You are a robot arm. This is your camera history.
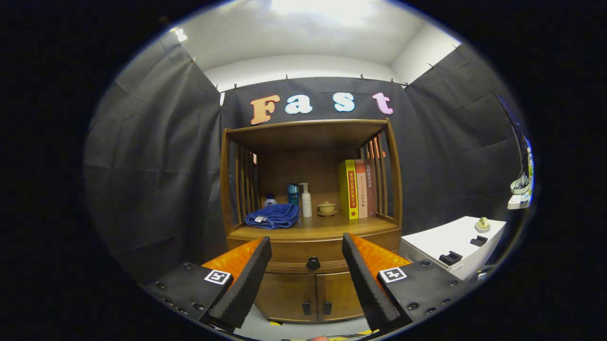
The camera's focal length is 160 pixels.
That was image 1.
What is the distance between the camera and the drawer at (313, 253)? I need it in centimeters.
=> 42.8
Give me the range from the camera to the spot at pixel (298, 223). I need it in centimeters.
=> 63.5
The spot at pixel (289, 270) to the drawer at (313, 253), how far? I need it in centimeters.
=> 10.6
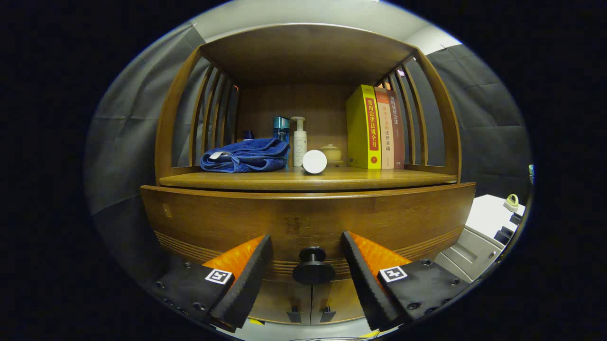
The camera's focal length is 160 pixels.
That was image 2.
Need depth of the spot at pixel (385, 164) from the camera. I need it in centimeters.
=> 37.4
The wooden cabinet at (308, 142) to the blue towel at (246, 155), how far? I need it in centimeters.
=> 29.4
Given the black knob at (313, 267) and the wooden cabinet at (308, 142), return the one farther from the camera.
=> wooden cabinet
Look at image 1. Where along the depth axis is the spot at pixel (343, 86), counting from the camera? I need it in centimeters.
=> 140.4
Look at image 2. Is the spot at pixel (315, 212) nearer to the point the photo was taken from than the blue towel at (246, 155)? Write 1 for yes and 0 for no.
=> 1
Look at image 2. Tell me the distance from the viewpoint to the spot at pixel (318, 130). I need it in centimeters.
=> 52.8
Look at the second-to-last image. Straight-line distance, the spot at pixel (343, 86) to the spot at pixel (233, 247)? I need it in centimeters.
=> 182.8
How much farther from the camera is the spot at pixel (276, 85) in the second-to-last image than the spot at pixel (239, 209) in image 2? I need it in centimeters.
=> 127.8
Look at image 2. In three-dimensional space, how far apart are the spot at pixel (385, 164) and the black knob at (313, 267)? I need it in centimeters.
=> 35.2
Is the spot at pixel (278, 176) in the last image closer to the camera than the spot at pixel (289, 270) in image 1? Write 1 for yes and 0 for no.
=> 1
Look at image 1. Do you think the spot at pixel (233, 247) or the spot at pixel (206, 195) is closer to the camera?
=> spot at pixel (233, 247)
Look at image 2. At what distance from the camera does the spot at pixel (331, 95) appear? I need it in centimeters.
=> 50.8
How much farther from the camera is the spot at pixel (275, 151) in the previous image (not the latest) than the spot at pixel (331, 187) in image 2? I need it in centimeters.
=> 67.8
